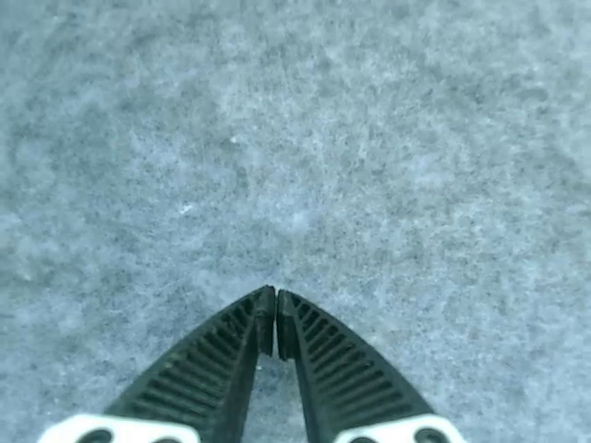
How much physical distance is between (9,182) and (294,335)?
11.8 cm

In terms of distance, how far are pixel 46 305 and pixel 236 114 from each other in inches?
3.59

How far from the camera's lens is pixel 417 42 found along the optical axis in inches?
5.63

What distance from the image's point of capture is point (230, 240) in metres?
0.139

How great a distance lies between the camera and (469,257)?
5.20 inches

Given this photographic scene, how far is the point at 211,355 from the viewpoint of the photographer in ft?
0.311

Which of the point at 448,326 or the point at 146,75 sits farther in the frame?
the point at 146,75

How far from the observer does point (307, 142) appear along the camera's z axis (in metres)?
0.141

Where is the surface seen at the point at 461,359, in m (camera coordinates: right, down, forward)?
(0.048, 0.042, 0.128)

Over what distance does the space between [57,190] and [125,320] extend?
0.052 meters

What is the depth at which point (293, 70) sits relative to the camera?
0.477ft

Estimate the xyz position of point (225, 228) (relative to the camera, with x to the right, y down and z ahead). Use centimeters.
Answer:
(-2.7, 0.2, 13.9)

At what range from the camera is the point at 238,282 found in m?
0.136

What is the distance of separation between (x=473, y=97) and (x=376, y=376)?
0.322ft

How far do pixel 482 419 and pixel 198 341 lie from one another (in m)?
0.089

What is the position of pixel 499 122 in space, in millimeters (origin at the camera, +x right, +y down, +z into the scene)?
(63, -33, 137)

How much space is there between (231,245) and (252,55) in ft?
0.222

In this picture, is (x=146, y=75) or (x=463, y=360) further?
(x=146, y=75)

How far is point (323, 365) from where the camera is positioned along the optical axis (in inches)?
3.67

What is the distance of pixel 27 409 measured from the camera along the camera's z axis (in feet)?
0.447

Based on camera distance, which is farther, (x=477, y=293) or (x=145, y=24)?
(x=145, y=24)
